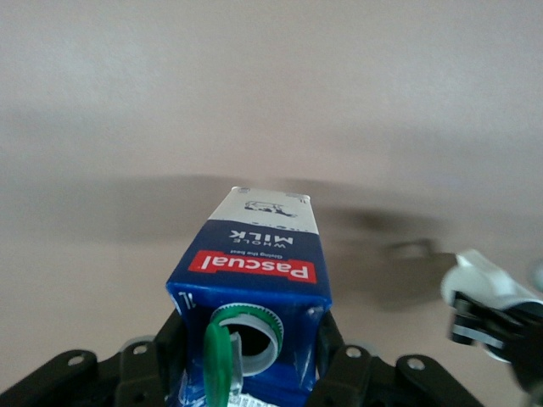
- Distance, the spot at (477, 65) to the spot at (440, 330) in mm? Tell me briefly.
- Roughly 381 mm in a straight line.
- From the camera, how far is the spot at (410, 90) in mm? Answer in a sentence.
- I'd estimate 398 mm.
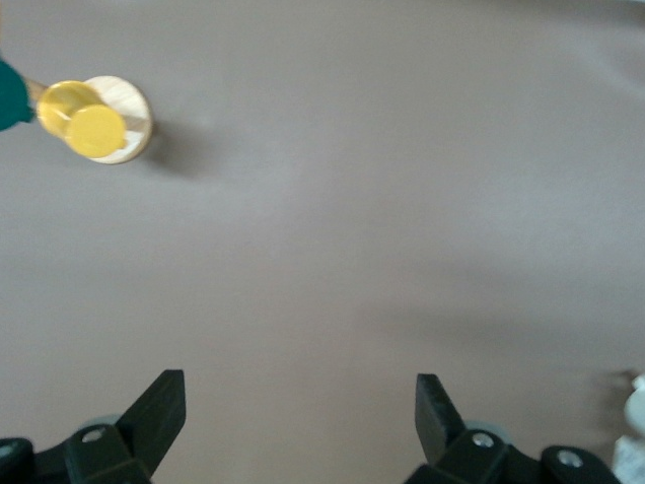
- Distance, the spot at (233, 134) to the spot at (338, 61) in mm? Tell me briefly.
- Roughly 189 mm in a straight line.
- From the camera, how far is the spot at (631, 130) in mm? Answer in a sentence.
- I'd estimate 565 mm.
